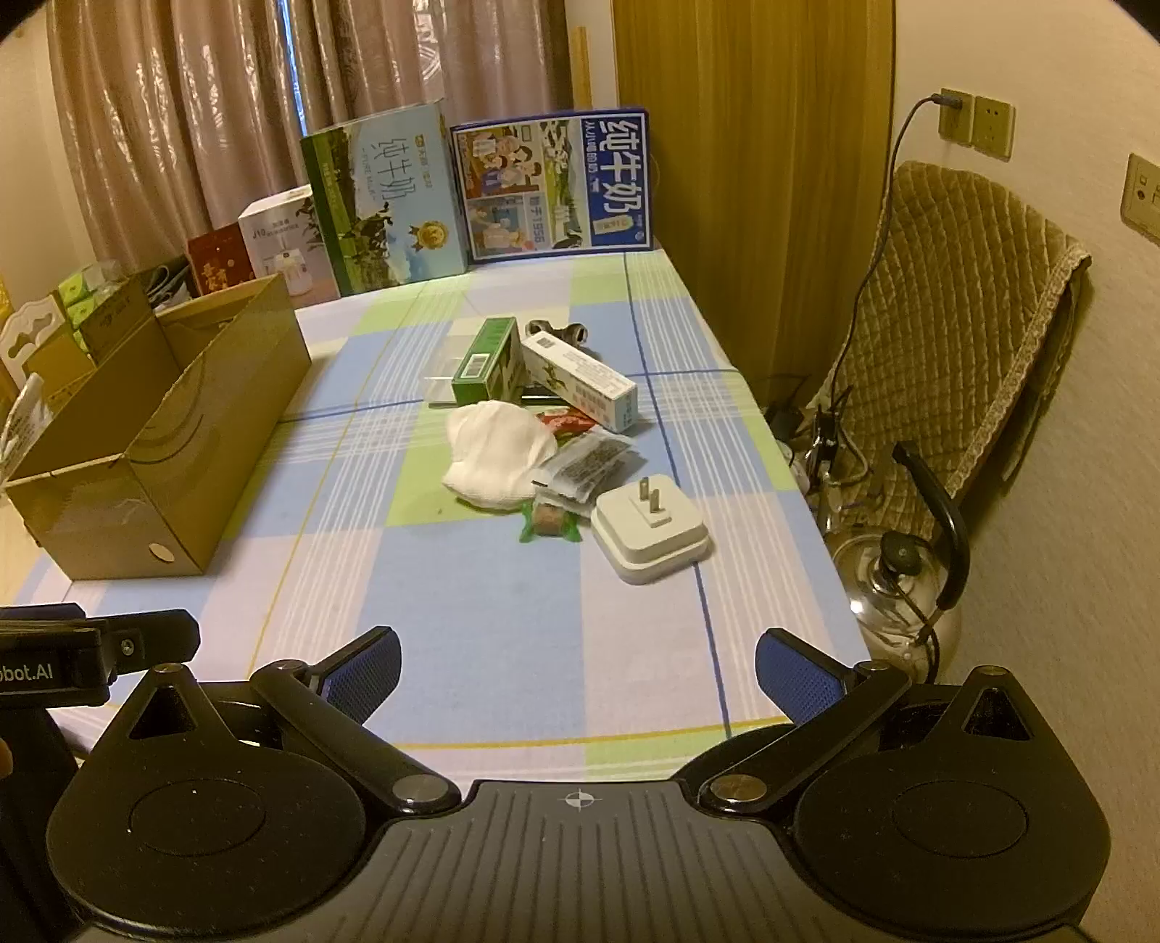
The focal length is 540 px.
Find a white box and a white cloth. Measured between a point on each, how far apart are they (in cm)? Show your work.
White box: at (594, 387), depth ≈ 43.7 cm
White cloth: at (497, 440), depth ≈ 39.9 cm
Gap in the image plane ≈ 8.7 cm
Depth gap = 43.7 - 39.9 = 3.8 cm
Total distance = sqrt(gap in the image plane^2 + depth gap^2) = sqrt(8.7^2 + 3.8^2) = 9.5 cm
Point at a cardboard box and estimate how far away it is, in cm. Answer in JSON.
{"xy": [130, 482], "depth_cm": 29.7}
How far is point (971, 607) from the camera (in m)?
0.742
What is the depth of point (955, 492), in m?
0.644
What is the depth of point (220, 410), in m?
0.410
